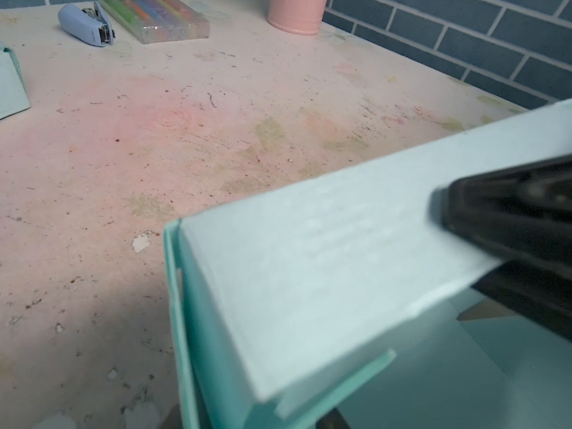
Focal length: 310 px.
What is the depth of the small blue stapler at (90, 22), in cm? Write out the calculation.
Actual size ≈ 4.8 cm
Edge pixels: (68, 32), (106, 16)
Size in pixels = √((106 - 68)² + (32 - 16)²) = 41 px
Depth = focal length × actual size / size in pixels = 310 × 4.8 / 41 = 36.3 cm
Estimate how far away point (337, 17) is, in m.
0.633
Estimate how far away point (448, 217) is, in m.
0.075
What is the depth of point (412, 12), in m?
0.548
